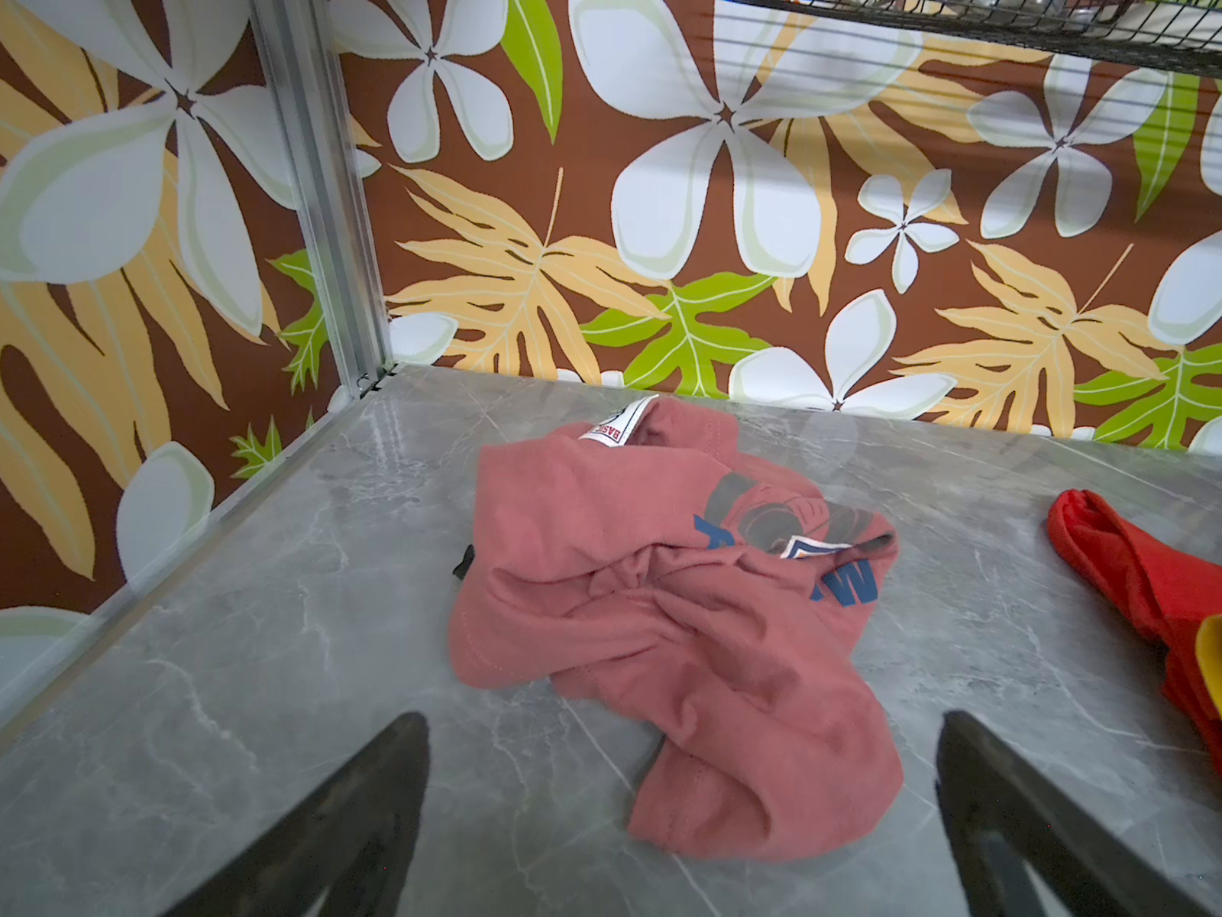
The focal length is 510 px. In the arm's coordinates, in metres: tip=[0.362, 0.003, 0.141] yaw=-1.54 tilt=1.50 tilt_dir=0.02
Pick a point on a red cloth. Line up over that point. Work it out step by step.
Red cloth: at (632, 590)
Where the gripper would land: below the picture
Error right in the picture ~ -0.012 m
Error up in the picture ~ 0.113 m
Picture right, in the arm's axes = (cos(yaw), sin(yaw)) = (cos(-1.54), sin(-1.54)) = (0.031, -1.000)
Picture up, in the arm's axes = (-sin(yaw), cos(yaw)) = (1.000, 0.031)
Move = error right * picture right + error up * picture up = -0.012 * (0.031, -1.000) + 0.113 * (1.000, 0.031) = (0.113, 0.016) m
Target = tip + move = (0.362, 0.003) + (0.113, 0.016) = (0.475, 0.019) m
Distance to move = sqrt(0.113**2 + 0.016**2) = 0.114 m
Already lined up (within 0.02 m)? 0.114 >= 0.02, so no
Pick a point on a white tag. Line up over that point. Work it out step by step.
White tag: at (616, 428)
Where the gripper would land: below the picture
Error right in the picture ~ -0.027 m
Error up in the picture ~ 0.174 m
Picture right, in the arm's axes = (cos(yaw), sin(yaw)) = (cos(-1.54), sin(-1.54)) = (0.031, -1.000)
Picture up, in the arm's axes = (-sin(yaw), cos(yaw)) = (1.000, 0.031)
Move = error right * picture right + error up * picture up = -0.027 * (0.031, -1.000) + 0.174 * (1.000, 0.031) = (0.173, 0.032) m
Target = tip + move = (0.362, 0.003) + (0.173, 0.032) = (0.535, 0.035) m
Distance to move = sqrt(0.173**2 + 0.032**2) = 0.176 m
Already lined up (within 0.02 m)? 0.176 >= 0.02, so no
